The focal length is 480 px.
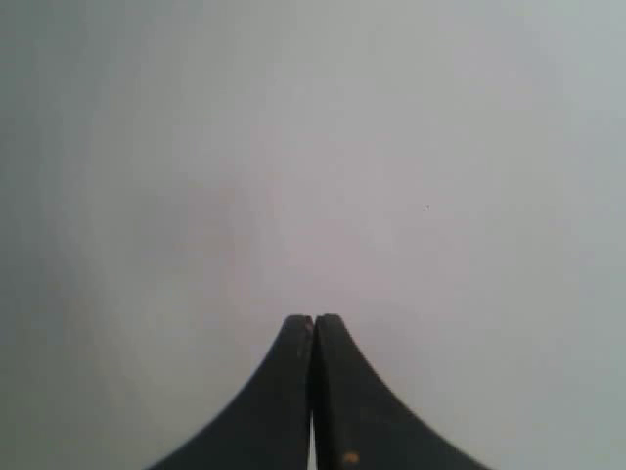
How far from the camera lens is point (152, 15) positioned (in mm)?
300

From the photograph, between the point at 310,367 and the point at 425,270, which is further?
the point at 425,270

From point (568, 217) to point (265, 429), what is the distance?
274 mm

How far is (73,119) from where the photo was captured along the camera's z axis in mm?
298

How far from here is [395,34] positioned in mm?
296

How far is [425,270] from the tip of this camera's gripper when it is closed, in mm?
188

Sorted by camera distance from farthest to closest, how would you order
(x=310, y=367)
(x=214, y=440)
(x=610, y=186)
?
(x=610, y=186), (x=310, y=367), (x=214, y=440)

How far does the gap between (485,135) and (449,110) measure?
0.087 feet

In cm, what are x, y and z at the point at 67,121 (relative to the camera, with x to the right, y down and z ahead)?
(-15.0, -5.8, 29.9)

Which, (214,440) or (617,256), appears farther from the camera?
(617,256)

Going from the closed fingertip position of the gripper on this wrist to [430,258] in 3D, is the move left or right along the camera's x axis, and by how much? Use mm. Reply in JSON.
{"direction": "right", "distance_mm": 73}

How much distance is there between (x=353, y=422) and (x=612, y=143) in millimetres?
285

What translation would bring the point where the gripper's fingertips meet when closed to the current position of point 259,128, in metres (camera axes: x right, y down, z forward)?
(-0.031, -0.086, 0.176)

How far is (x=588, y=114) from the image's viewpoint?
0.29 m

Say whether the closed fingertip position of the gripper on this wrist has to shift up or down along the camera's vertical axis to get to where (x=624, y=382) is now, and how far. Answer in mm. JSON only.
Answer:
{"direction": "down", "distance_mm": 66}

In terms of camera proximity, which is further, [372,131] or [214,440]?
[372,131]

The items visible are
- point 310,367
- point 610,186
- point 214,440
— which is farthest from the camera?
point 610,186

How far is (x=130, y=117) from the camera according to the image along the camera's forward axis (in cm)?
29.8

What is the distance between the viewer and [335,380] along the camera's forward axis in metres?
0.09

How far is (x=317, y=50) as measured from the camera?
0.975 ft

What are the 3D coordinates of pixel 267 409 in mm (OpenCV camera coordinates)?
(-7, 30, 75)

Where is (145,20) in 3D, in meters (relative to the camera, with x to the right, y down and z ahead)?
(-0.103, -0.121, 0.301)

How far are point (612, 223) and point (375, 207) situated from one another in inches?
5.48

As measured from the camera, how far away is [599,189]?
0.29m

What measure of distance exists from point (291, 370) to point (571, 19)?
297mm

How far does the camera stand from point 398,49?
0.970 feet

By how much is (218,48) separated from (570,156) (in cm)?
22.2
